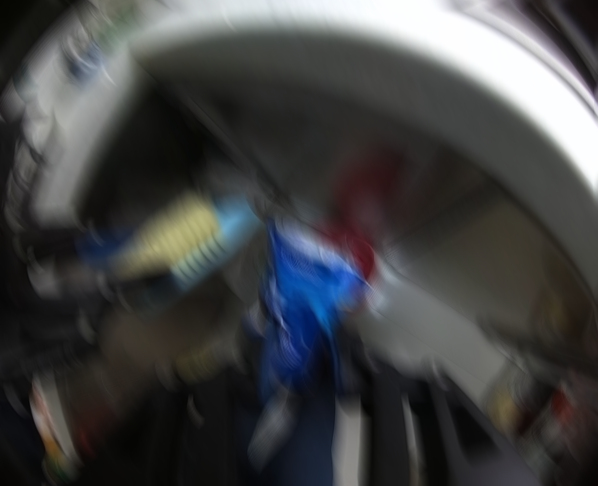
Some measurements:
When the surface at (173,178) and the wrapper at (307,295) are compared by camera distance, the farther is the surface at (173,178).
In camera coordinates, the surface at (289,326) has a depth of 10.7 cm.
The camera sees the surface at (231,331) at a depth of 89.2 cm.
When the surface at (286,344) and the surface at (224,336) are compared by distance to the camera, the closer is the surface at (286,344).
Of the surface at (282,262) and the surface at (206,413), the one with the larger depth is the surface at (282,262).
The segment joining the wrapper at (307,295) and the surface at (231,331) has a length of 89.9 cm.
